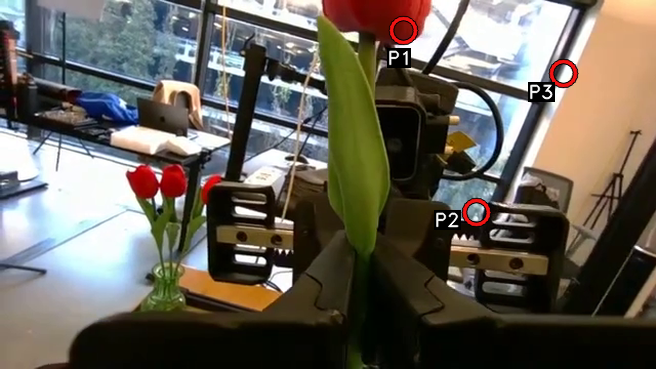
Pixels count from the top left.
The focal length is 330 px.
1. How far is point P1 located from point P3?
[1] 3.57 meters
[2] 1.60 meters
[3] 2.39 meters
1
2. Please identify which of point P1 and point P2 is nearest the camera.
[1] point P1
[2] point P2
1
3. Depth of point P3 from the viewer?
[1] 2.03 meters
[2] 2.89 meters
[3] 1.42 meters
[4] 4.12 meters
2
